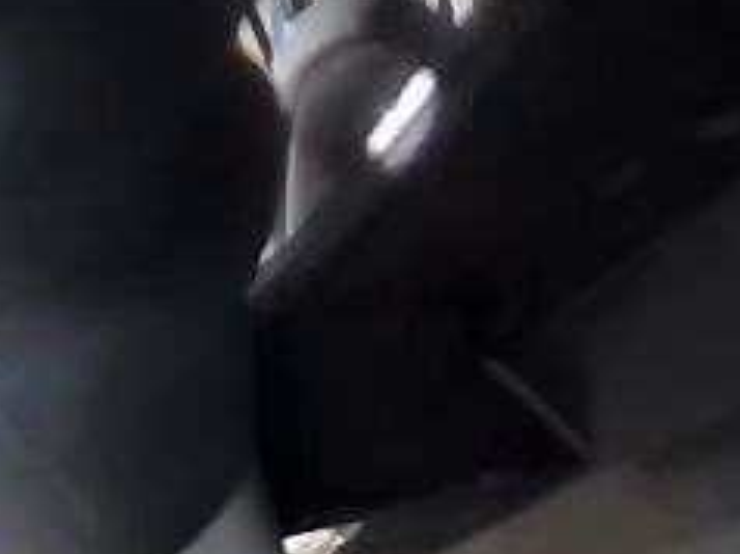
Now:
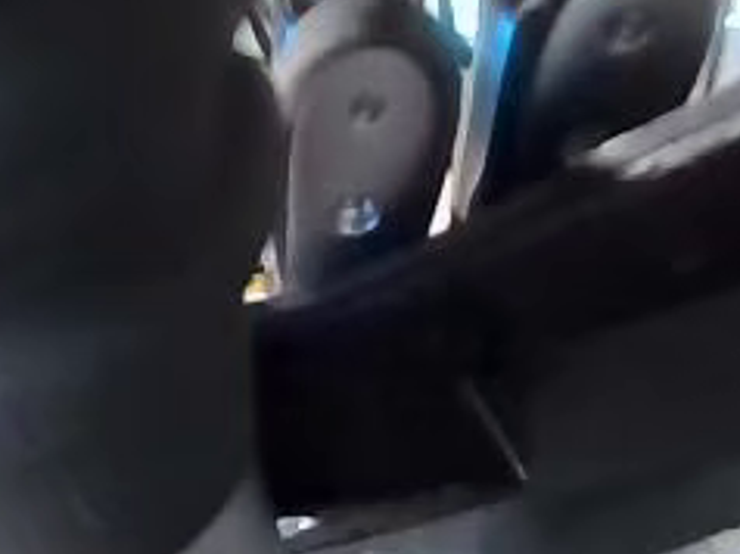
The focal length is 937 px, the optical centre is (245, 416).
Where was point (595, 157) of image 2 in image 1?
moved
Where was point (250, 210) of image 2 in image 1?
on the gripper
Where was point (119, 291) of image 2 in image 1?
on the gripper
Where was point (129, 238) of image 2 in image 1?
on the gripper
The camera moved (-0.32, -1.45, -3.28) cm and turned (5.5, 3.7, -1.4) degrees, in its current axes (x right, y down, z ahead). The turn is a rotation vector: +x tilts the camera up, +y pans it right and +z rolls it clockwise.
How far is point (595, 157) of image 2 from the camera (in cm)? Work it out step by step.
Same point in image 1: it moved, so can't triangulate
Depth ≈ 8.0 cm
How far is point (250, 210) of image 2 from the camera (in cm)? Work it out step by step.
Same point in image 1: it moves with the camera, so can't triangulate
Depth ≈ 7.0 cm
